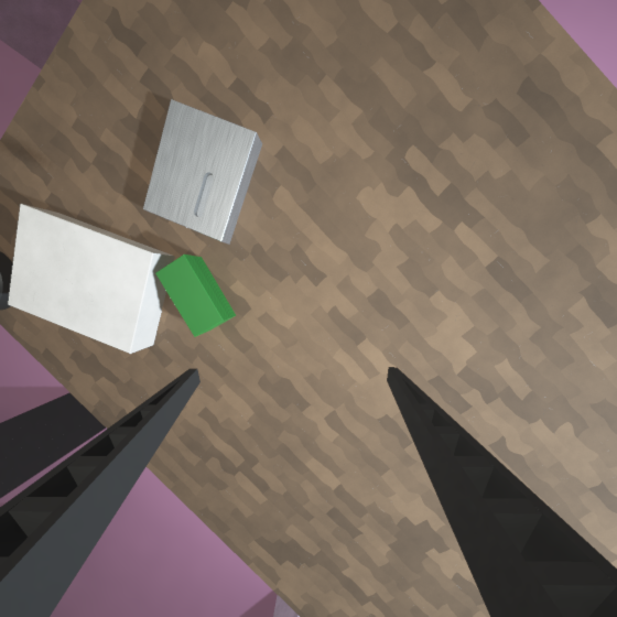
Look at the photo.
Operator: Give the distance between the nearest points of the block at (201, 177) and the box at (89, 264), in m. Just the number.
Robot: 0.04
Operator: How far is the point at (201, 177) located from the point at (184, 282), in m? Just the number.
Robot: 0.12
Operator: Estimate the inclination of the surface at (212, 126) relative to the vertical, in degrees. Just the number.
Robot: 90
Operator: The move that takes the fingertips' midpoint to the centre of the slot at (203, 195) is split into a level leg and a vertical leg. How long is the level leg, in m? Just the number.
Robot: 0.19
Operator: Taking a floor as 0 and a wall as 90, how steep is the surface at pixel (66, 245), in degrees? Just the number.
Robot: 0
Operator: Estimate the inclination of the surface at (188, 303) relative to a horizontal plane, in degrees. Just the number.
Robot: 0
